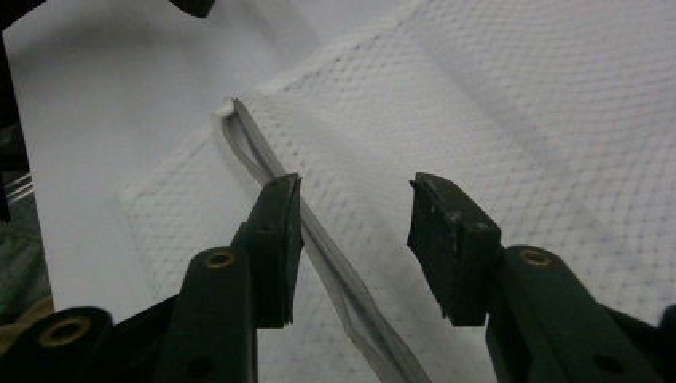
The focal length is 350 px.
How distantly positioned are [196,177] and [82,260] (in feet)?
0.245

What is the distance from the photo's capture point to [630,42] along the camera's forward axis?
0.170 meters

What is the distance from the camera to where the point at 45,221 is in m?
0.202

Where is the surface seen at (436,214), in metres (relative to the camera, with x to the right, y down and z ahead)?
(0.024, 0.006, 0.086)

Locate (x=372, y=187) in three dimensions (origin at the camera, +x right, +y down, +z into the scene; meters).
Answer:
(0.016, -0.002, 0.162)

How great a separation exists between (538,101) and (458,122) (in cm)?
3.8

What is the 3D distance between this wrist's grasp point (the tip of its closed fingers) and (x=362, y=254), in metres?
0.040

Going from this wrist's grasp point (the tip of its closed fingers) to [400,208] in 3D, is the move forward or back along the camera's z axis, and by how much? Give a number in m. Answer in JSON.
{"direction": "forward", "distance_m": 0.042}

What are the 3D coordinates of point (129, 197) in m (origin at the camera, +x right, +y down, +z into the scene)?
(-0.118, 0.003, 0.196)

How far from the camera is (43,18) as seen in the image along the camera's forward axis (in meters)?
0.297

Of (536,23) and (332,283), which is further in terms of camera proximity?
(536,23)

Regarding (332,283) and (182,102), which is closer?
(332,283)

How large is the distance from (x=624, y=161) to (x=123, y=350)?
0.186 meters

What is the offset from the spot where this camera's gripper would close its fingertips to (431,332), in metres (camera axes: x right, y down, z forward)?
(0.026, 0.046, 0.016)

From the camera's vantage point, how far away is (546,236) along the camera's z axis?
0.140 meters

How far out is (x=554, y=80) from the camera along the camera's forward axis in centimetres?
16.8

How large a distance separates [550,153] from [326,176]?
102 mm

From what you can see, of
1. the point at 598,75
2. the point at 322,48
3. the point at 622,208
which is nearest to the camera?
the point at 622,208

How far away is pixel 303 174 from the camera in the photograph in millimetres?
171

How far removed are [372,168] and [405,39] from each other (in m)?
0.086

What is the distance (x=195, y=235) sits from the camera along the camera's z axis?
177mm

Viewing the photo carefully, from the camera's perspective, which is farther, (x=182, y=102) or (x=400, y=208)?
(x=182, y=102)

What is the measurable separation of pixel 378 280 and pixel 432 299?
0.022 meters

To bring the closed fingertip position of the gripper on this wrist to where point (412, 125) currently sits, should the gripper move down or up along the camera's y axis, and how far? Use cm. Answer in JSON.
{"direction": "up", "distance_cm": 4.0}

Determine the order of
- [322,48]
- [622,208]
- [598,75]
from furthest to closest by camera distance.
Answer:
[322,48], [598,75], [622,208]

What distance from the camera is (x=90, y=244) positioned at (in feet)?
0.616

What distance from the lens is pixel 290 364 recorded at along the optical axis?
141mm
